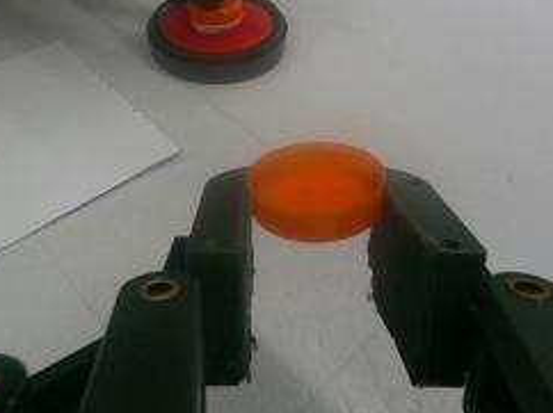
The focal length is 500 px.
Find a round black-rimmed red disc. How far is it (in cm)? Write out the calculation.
Location: (227, 58)
Edge pixels: (150, 45), (285, 32)
Apparent size = √((285 − 150)² + (45 − 32)²) = 136 px
Actual size ≈ 6.4 cm
Distance from the camera = focal length × actual size ÷ apparent size = 500 × 6.4 ÷ 136 = 23.5 cm
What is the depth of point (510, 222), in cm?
18.2
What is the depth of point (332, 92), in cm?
23.0
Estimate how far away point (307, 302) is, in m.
0.158
